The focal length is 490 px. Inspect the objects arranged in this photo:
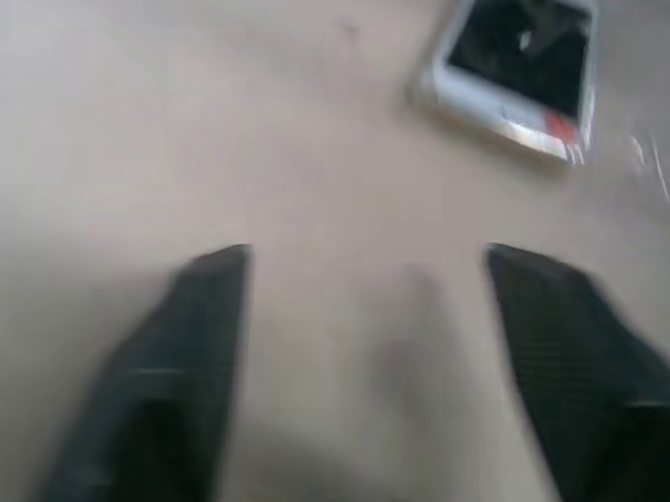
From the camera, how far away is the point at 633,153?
0.173 m

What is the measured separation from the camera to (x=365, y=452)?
0.099 metres

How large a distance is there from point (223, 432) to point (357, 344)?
4.2 centimetres

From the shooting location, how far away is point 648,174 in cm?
16.8

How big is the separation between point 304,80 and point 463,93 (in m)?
0.055

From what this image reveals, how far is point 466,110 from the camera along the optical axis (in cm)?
16.7

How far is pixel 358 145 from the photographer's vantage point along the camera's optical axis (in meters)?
0.151

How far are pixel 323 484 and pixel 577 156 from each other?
0.446 feet

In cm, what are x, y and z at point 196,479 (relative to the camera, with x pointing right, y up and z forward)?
(-2.0, -3.2, 6.8)

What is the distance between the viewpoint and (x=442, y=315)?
119 mm

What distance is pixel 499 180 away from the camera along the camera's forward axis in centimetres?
15.5

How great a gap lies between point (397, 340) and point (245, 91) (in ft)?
0.306

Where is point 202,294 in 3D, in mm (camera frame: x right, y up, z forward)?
(-20, -7, 73)

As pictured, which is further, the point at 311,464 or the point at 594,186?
the point at 594,186

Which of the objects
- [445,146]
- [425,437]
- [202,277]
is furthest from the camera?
[445,146]

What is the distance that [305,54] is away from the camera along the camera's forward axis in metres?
0.169

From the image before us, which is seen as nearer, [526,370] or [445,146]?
[526,370]
